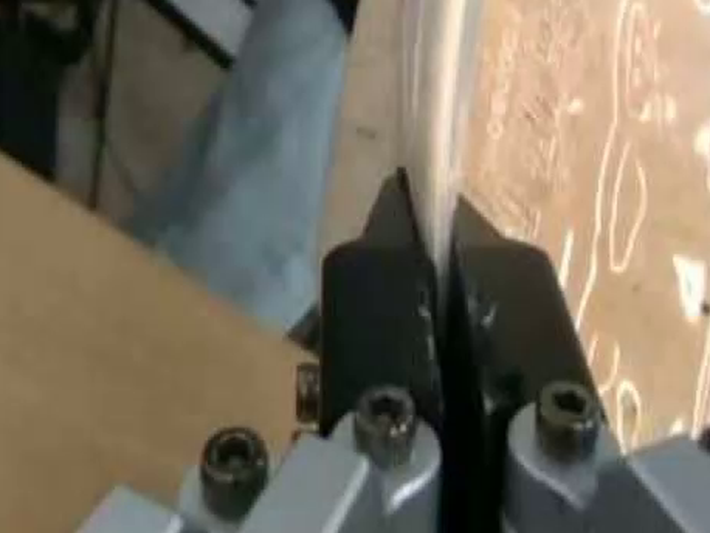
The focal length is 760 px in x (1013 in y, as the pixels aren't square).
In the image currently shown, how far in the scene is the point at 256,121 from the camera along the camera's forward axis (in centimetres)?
109.5

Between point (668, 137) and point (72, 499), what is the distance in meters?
0.390

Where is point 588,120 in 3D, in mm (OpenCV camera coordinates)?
(58, -27, 185)

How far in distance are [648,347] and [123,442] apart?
40.4cm

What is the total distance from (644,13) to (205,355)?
19.47 inches

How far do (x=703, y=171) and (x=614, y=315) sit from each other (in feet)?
0.122

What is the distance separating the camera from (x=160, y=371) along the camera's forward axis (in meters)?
0.579

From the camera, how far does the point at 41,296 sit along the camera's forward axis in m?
0.522

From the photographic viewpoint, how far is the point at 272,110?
108.2cm

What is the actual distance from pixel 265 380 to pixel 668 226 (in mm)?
523

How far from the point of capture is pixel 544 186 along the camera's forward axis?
0.181 m

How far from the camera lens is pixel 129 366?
555mm

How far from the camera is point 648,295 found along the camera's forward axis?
0.625 feet

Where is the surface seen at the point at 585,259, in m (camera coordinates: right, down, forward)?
(0.057, -0.001, 0.186)

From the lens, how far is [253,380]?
665mm

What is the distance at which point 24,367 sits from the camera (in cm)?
48.0

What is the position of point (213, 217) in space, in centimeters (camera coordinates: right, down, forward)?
(-21.2, -5.6, 113.8)
